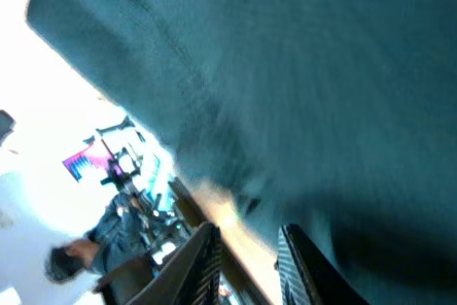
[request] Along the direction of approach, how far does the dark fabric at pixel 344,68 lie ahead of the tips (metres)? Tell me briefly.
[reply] About 0.006 m along the axis.
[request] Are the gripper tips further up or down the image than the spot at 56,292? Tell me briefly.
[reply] In the image, the gripper tips appear further up.
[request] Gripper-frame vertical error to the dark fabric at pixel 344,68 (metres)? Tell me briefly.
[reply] It's 0.049 m up.
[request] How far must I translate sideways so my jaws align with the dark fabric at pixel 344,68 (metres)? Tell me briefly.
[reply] From here, 0.023 m right.
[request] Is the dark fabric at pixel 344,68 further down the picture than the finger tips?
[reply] No.
